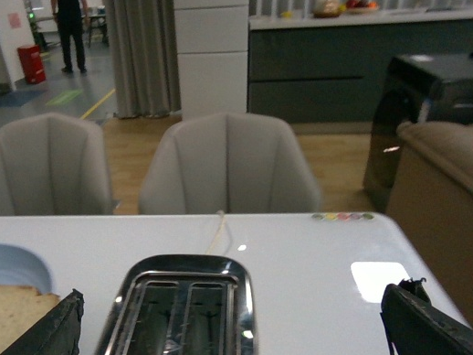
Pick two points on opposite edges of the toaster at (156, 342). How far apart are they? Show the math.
True size ≈ 15.3 cm
Opposite edges: (99, 342), (256, 342)
Size in pixels = 256 − 99 = 157 px
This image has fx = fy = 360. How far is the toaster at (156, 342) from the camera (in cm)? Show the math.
Distance from the camera = focal length × true size / size in pixels = 360 × 15.3 / 157 = 35.1 cm
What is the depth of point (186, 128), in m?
1.039
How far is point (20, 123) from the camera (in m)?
1.127
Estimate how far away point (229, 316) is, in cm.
37.7
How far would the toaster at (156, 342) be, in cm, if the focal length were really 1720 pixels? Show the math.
Distance from the camera = focal length × true size / size in pixels = 1720 × 15.3 / 157 = 167.6 cm
